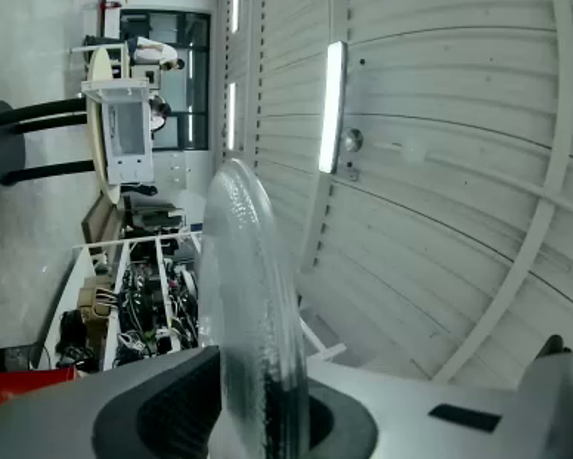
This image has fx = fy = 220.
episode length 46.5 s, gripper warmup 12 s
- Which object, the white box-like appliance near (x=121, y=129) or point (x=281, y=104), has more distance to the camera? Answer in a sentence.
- In terms of distance to the camera, between the white box-like appliance near (x=121, y=129) and point (x=281, y=104) the larger belongs to point (x=281, y=104).
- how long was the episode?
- 46.5 s
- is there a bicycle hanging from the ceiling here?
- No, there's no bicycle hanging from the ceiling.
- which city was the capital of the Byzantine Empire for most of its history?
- Constantinople, which is now Istanbul, was its capital for most of its history.
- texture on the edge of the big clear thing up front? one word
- Ridged
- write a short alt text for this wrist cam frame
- A sideways view of a workshop with a clear ridged object close to the camera and a white appliance on a round table behind it.
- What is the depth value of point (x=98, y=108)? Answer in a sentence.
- Seen from the camera, point (x=98, y=108) lies at a depth of 0.83 meters.
